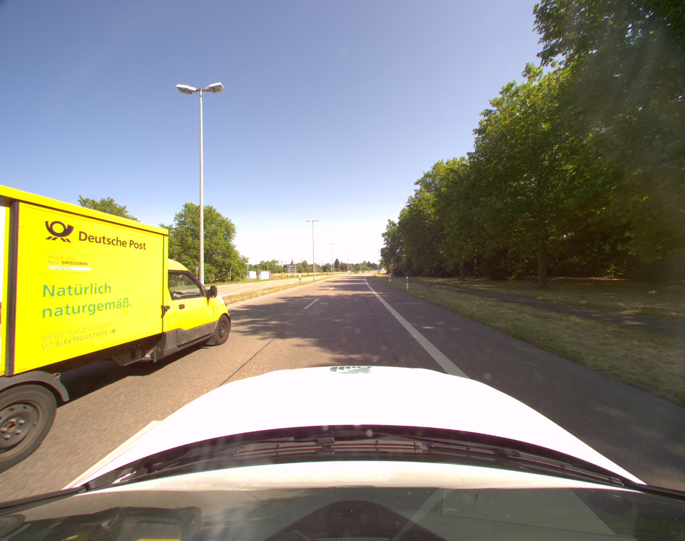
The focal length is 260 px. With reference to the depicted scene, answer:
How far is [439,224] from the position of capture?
106 ft

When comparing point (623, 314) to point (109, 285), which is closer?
point (109, 285)

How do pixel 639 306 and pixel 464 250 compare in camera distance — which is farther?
pixel 464 250

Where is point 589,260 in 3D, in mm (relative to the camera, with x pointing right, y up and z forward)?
(32063, 1052, 33974)

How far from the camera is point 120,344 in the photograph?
3.10m

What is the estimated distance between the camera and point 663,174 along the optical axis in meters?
8.25

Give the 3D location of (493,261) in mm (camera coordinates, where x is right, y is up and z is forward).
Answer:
(19417, 1001, 34127)

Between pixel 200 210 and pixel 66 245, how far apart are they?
1050cm

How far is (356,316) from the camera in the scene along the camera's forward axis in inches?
343

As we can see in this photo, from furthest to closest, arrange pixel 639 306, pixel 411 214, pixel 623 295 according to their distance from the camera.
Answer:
pixel 411 214 > pixel 623 295 > pixel 639 306

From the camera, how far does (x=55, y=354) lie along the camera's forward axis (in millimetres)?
2341

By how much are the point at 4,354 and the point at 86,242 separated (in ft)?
3.69

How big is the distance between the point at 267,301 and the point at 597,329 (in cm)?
1301

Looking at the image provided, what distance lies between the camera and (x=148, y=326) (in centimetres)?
353

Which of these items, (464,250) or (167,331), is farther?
(464,250)

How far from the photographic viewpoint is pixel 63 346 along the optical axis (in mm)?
2421

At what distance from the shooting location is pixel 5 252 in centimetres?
202

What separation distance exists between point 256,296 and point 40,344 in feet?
47.2

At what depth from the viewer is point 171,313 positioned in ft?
13.1

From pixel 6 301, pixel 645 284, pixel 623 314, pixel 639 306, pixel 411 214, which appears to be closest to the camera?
pixel 6 301

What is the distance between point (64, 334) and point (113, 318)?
46cm

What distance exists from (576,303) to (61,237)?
1528cm

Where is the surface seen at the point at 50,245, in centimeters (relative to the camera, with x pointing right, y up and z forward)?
(-270, 21, 233)
